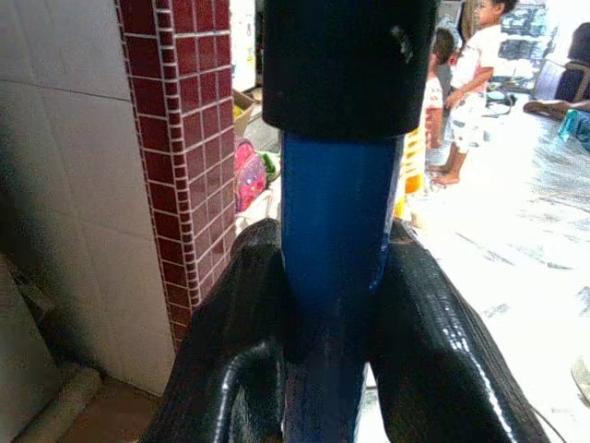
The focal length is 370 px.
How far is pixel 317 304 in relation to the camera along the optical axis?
69 mm

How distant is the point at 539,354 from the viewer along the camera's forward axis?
1.062 m

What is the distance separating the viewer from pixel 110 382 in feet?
3.038

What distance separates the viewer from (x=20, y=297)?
0.701 m

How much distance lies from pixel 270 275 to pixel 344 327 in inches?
0.70

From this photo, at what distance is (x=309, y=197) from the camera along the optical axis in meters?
0.061

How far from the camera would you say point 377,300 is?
71 mm

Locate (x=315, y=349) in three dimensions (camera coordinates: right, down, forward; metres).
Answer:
(0.004, 0.027, 0.075)

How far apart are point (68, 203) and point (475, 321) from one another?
2.497ft

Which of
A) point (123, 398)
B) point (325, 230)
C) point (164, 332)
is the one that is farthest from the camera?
point (123, 398)

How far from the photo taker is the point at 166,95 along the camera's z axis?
1.592ft

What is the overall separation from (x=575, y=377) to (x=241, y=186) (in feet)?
3.323

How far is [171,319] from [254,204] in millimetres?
352

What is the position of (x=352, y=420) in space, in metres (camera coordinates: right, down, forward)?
(0.014, 0.050, 0.092)

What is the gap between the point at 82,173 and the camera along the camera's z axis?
2.060 ft

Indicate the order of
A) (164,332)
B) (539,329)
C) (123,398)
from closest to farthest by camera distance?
(164,332) → (123,398) → (539,329)

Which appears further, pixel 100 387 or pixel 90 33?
pixel 100 387

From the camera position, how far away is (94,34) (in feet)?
1.604

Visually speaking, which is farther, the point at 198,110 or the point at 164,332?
the point at 164,332

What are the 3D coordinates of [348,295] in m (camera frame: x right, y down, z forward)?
(0.010, 0.014, 0.067)

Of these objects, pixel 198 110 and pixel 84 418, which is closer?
pixel 198 110

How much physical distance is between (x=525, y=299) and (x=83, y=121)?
1348 millimetres

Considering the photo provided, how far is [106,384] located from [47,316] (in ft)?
0.721
